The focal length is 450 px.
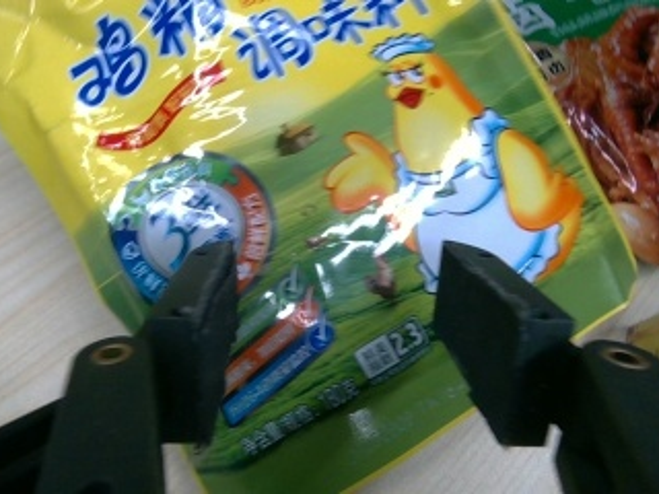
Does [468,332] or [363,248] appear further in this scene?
[363,248]

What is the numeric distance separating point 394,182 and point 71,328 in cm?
11.5

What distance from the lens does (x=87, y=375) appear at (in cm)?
5.8

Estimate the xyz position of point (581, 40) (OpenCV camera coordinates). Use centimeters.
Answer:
(10.6, -8.7, 19.5)

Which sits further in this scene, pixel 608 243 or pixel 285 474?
pixel 608 243

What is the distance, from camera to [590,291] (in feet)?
0.464

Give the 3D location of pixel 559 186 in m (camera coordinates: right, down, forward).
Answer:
(0.068, -0.018, 0.138)

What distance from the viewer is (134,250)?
0.109 m

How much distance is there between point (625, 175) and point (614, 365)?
0.423ft

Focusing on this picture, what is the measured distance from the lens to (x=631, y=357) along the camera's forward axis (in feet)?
0.225

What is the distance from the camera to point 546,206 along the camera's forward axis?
0.136 m

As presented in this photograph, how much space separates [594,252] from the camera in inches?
5.57

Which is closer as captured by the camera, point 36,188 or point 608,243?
point 608,243

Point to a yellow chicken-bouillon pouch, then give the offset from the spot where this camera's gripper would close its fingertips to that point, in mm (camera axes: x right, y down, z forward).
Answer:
(326, 124), offset (-3, -41, 10)

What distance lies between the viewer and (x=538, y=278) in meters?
0.131

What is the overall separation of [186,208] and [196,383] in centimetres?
5.9

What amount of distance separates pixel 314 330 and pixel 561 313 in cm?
6.2

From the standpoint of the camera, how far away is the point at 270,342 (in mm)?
115
